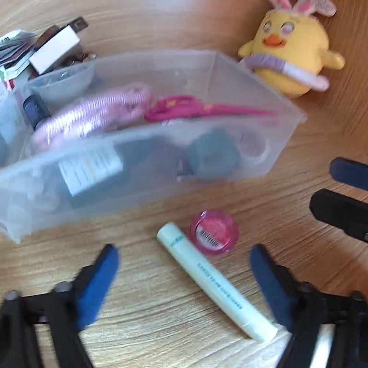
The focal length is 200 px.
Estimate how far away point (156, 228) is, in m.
0.15
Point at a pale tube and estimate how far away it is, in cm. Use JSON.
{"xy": [217, 283], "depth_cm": 11.3}
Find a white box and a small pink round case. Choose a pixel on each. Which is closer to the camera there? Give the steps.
White box: at (55, 49), depth ≈ 16.9 cm
Small pink round case: at (214, 231), depth ≈ 13.9 cm
Compare the depths: 13.9 < 16.9
Answer: small pink round case
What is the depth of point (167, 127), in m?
0.10
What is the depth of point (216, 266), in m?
0.14
